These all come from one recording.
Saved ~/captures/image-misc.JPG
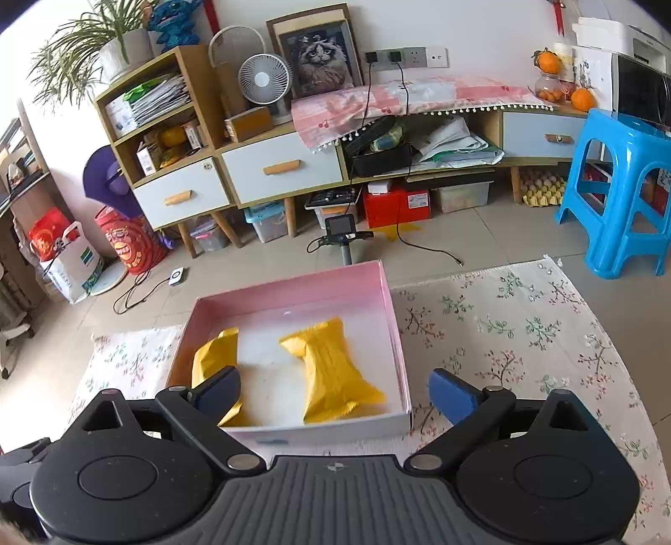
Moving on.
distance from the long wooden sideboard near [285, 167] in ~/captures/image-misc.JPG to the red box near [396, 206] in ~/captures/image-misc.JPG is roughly 393 millimetres
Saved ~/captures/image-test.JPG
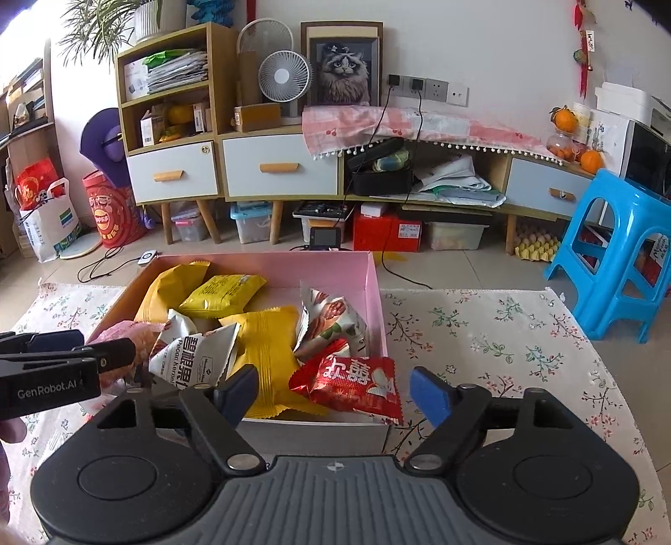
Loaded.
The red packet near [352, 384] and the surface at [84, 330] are 329 millimetres apart.
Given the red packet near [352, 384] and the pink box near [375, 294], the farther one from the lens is the pink box.
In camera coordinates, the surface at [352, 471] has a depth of 53 millimetres.
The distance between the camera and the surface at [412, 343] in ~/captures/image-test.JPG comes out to 276 millimetres.
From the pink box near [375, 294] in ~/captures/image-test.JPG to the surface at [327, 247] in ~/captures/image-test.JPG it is 603 millimetres.
